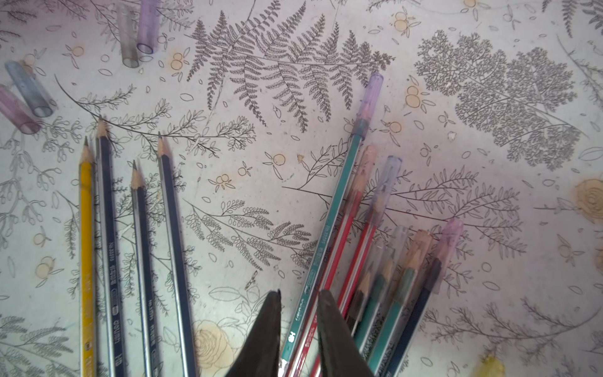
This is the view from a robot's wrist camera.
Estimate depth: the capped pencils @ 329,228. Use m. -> The capped pencils @ 329,228 has a depth from the camera of 0.138 meters.
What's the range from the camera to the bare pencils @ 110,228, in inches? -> In camera coordinates, the bare pencils @ 110,228 has a depth of 5.6 inches.
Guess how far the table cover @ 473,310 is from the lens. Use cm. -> In camera coordinates, the table cover @ 473,310 has a depth of 14.0 centimeters.
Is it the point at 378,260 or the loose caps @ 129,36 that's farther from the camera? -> For the point at 378,260 versus the loose caps @ 129,36, the deeper object is the loose caps @ 129,36.
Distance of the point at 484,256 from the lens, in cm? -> The point at 484,256 is at a depth of 14.4 centimeters.
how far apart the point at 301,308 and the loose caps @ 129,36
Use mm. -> A straight line from the point at 301,308 to the loose caps @ 129,36 would be 227 millimeters long.
